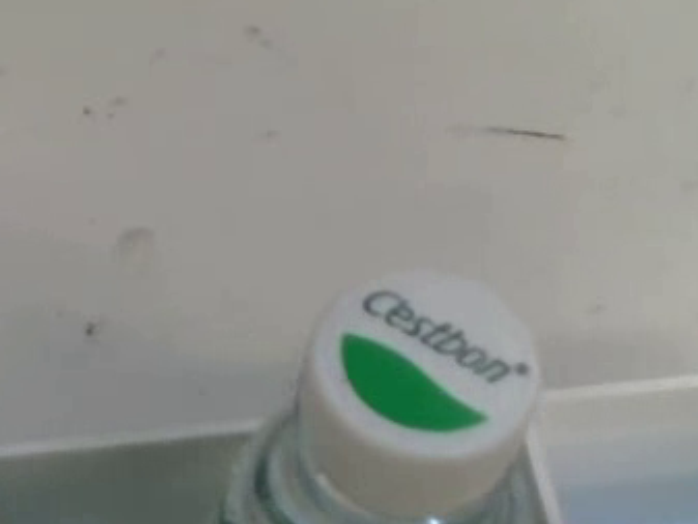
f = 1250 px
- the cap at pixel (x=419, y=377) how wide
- 0.030 metres
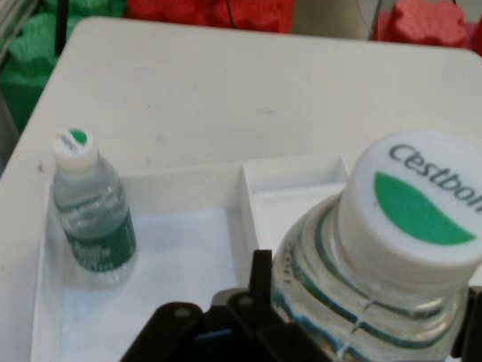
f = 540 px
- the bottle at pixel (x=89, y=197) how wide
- 0.055 metres
